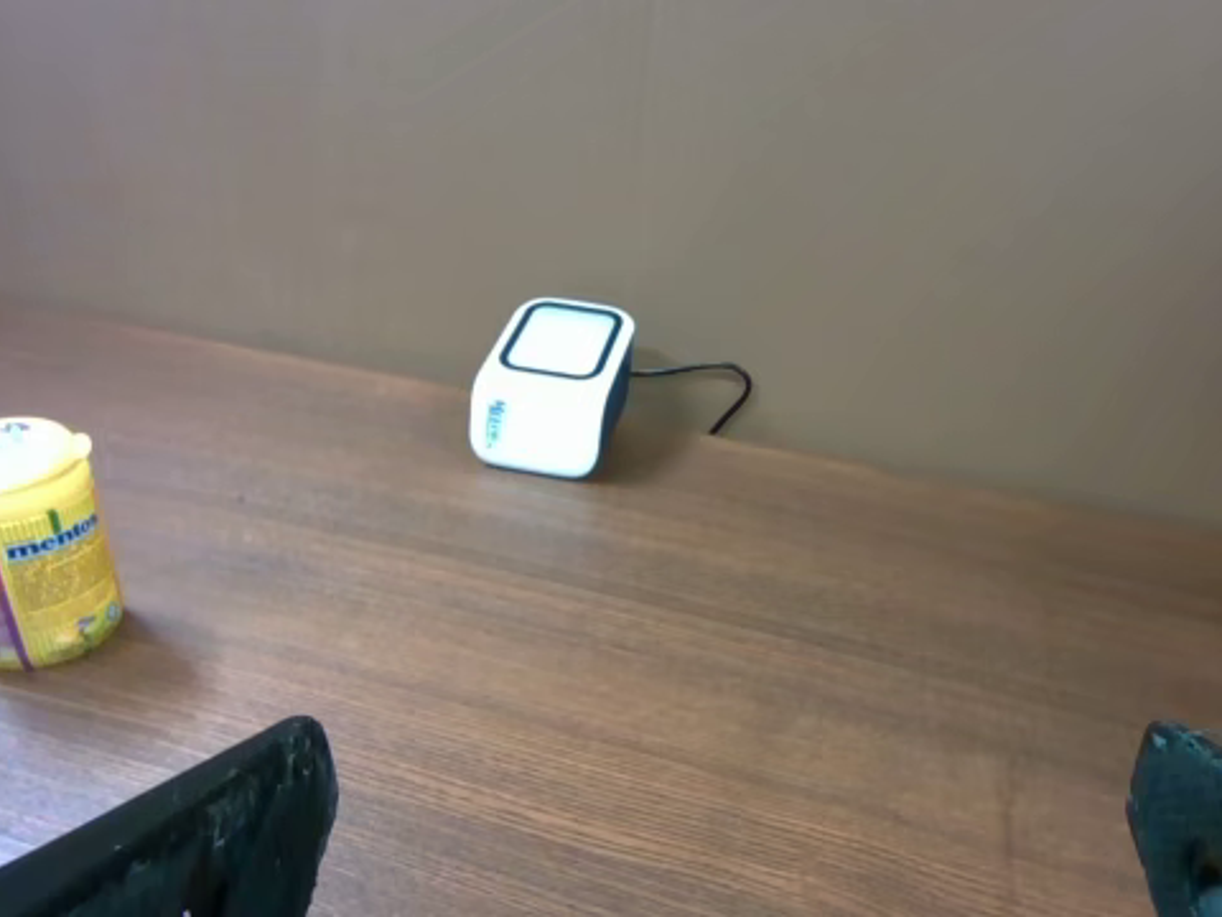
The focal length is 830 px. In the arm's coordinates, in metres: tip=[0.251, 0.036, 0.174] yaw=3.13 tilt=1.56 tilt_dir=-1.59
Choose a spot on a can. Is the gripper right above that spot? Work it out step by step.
Can: at (19, 548)
Where the gripper would land: below the picture
Error right in the picture ≈ -0.265 m
Error up in the picture ≈ 0.201 m
Picture right, in the arm's axes = (cos(yaw), sin(yaw)) = (cos(3.13), sin(3.13)) = (-1.000, 0.012)
Picture up, in the arm's axes = (-sin(yaw), cos(yaw)) = (-0.012, -1.000)
Move = error right × picture right + error up × picture up = -0.265 × (-1.000, 0.012) + 0.201 × (-0.012, -1.000) = (0.263, -0.204) m
Target = tip + move = (0.251, 0.036) + (0.263, -0.204) = (0.514, -0.168) m
Length of the move = √(0.263² + (-0.204)²) = 0.333 m
Lined up (within 0.02 m)? 0.333 ≥ 0.02, so no
